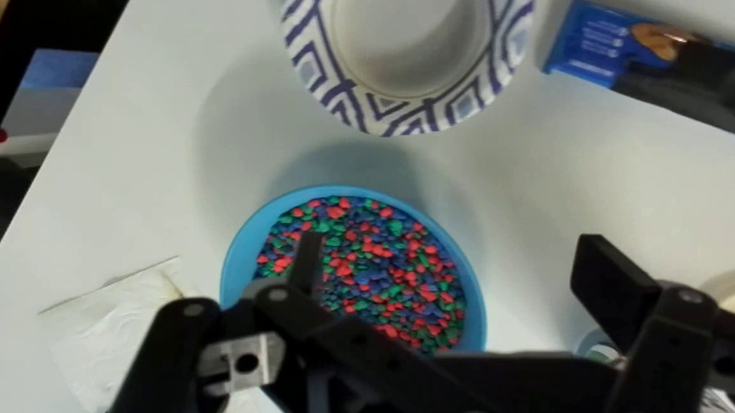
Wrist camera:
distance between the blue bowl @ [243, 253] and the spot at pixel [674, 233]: 287mm
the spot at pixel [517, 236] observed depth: 331mm
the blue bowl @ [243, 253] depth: 320mm
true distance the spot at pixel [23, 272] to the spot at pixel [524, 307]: 449mm
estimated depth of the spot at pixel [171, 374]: 86mm
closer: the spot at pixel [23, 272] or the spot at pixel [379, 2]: The spot at pixel [379, 2]
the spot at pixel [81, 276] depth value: 421mm
